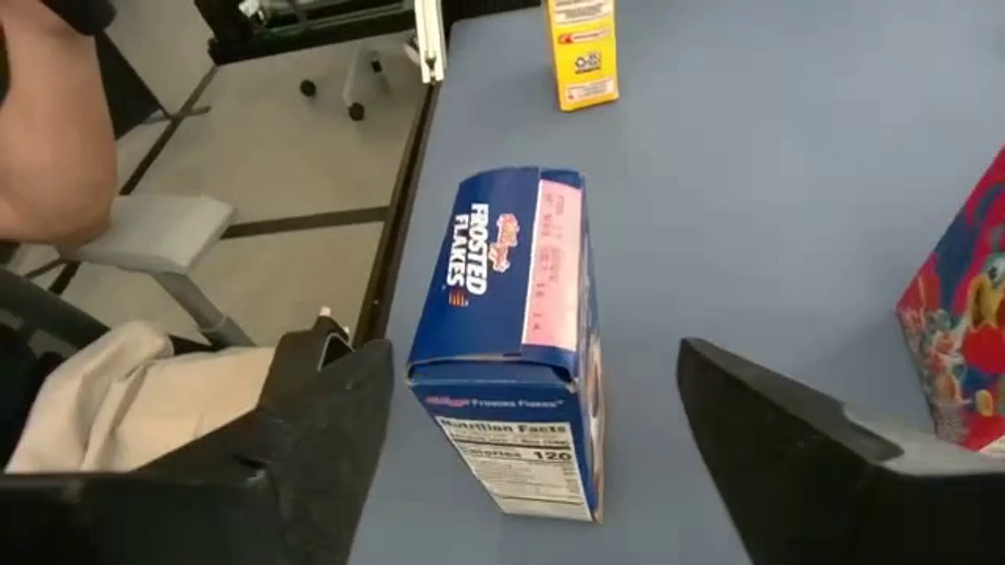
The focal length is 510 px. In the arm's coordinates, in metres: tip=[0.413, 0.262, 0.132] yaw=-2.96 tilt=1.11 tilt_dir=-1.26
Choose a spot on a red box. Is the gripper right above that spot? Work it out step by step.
Red box: pixel (950, 306)
Where the gripper would land: (558, 400)
Gap right in the picture ≈ 0.140 m
Gap up in the picture ≈ 0.061 m
Picture right, in the arm's axes = (cos(yaw), sin(yaw)) = (cos(-2.96), sin(-2.96)) = (-0.984, -0.181)
Picture up, in the arm's axes = (-sin(yaw), cos(yaw)) = (0.181, -0.984)
Move = gap right * picture right + gap up * picture up = 0.140 * (-0.984, -0.181) + 0.061 * (0.181, -0.984) = (-0.127, -0.085) m
Target = tip + move = (0.413, 0.262) + (-0.127, -0.085) = (0.286, 0.177) m
Length of the move = sqrt((-0.127)^2 + (-0.085)^2) = 0.153 m
Lined up (within 0.02 m)? 0.153 >= 0.02, so no
